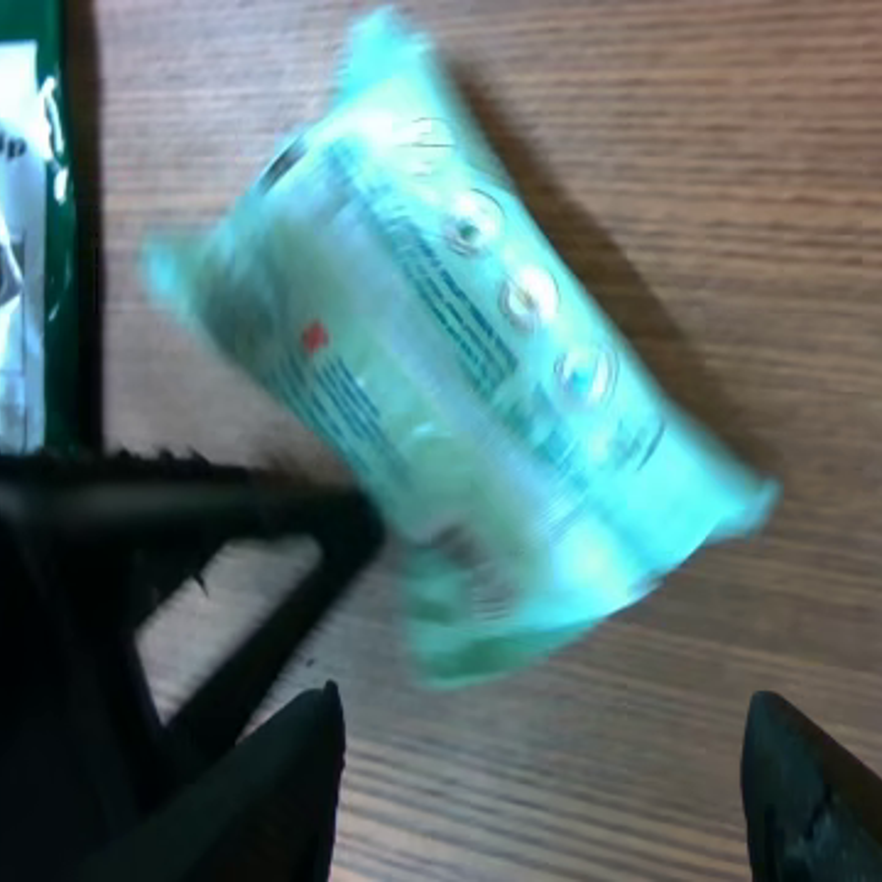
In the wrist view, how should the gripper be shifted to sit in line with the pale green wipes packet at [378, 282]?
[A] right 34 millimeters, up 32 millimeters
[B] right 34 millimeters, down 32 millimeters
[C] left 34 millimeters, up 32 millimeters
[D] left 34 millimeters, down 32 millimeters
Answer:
C
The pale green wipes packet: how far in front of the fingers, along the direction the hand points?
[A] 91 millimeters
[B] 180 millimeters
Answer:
A
